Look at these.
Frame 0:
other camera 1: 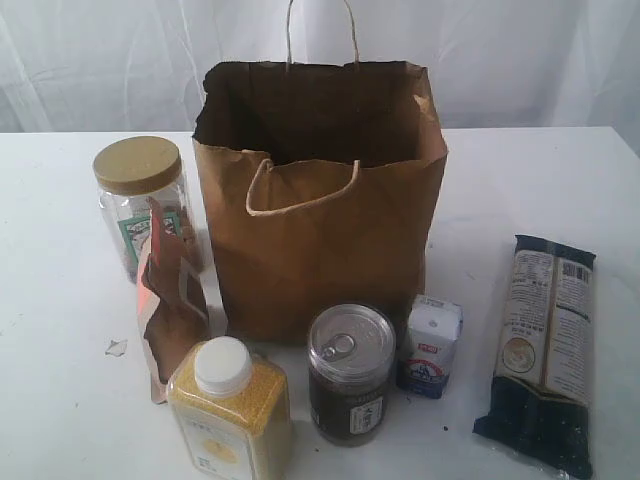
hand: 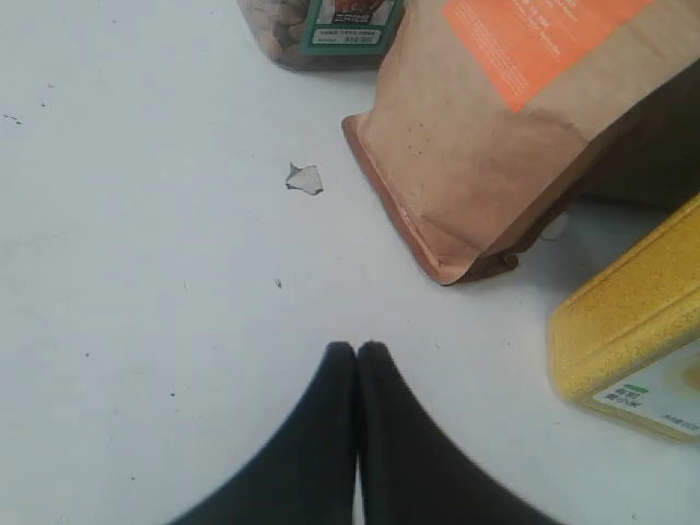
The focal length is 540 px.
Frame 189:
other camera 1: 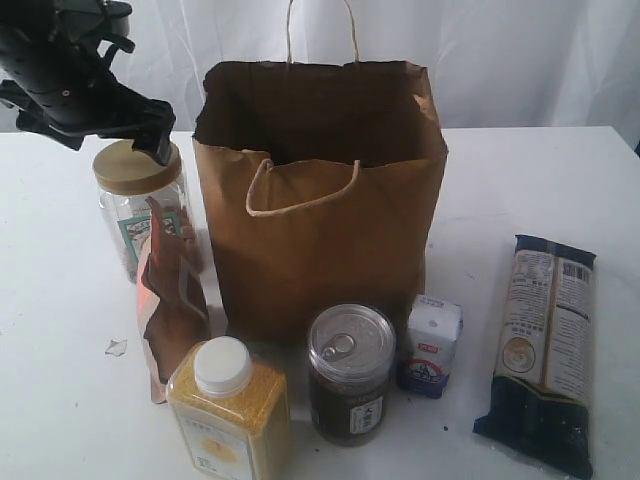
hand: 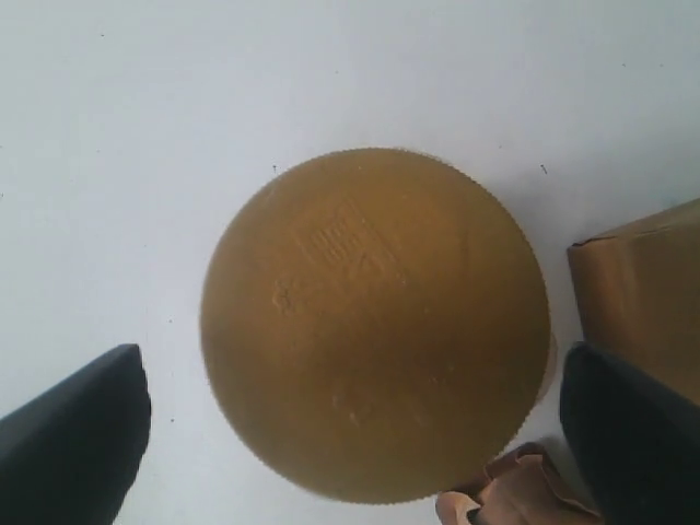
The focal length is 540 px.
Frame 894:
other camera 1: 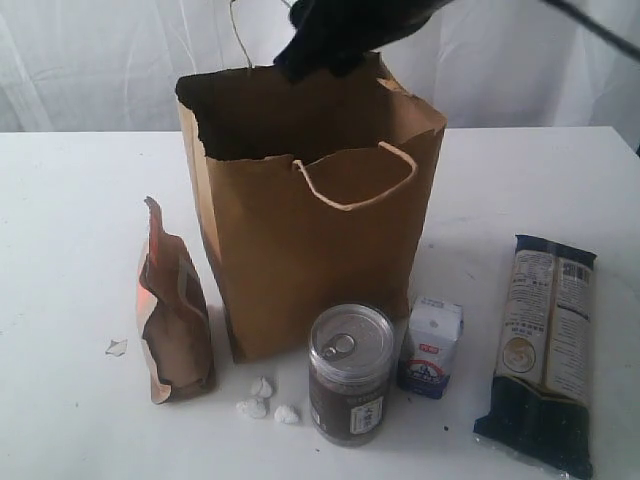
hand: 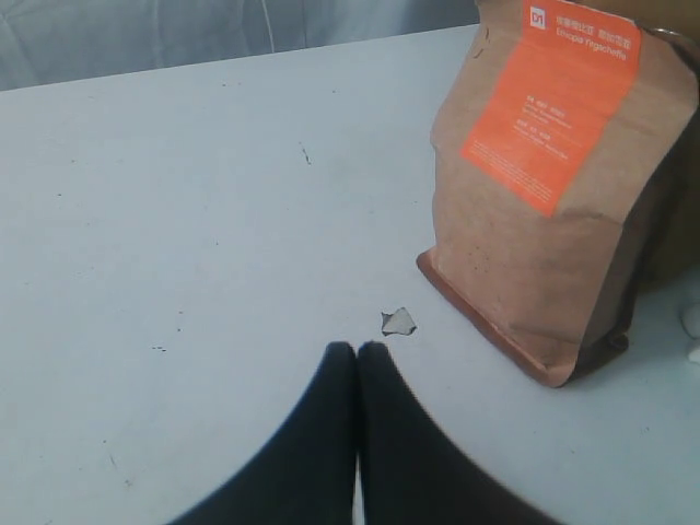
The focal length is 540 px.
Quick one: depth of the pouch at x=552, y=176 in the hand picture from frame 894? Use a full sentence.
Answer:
Seen from the camera, the pouch at x=552, y=176 in the hand picture from frame 894 lies at a depth of 24.0 cm.
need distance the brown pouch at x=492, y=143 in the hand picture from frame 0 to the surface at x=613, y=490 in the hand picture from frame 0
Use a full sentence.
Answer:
The real-world distance between the brown pouch at x=492, y=143 in the hand picture from frame 0 and the surface at x=613, y=490 in the hand picture from frame 0 is approximately 16.5 cm.
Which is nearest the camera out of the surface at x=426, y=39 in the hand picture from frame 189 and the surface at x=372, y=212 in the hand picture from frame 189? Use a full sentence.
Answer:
Checking the surface at x=426, y=39 in the hand picture from frame 189 against the surface at x=372, y=212 in the hand picture from frame 189, the one with less depth is the surface at x=372, y=212 in the hand picture from frame 189.
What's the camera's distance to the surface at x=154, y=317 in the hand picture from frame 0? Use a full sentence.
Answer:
From the lens, the surface at x=154, y=317 in the hand picture from frame 0 is about 22.3 cm away.
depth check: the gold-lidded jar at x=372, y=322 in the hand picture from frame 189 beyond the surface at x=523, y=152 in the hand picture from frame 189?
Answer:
no
